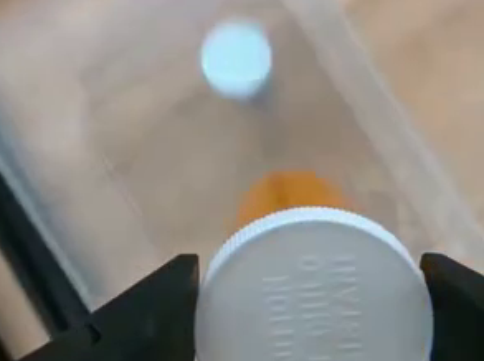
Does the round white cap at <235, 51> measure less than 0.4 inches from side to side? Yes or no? No
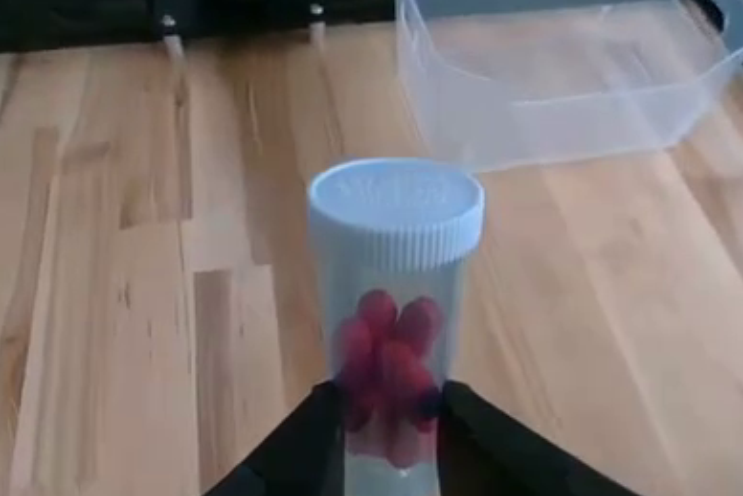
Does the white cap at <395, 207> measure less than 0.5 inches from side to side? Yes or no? No
